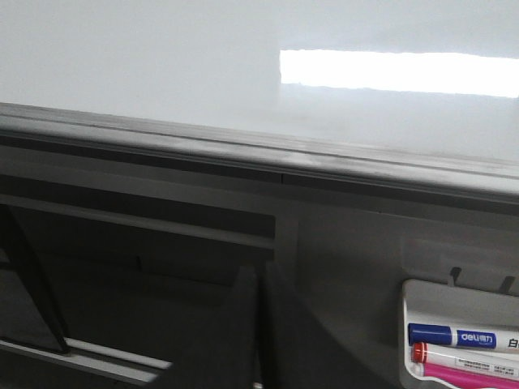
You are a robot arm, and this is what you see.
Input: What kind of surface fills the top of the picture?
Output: A glossy white board or tabletop
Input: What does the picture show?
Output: A shiny white surface with a grey edge runs across the top, with a dark shadowy area below it and a white holder of colourful markers at the lower right.
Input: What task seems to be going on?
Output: Unclear, possibly handling markers
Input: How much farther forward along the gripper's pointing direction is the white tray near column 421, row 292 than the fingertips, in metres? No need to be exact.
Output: Approx. 0.19 m.
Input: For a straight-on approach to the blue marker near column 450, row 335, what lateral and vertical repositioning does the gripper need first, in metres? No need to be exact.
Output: 0.15 m to the right, then 0.15 m down.
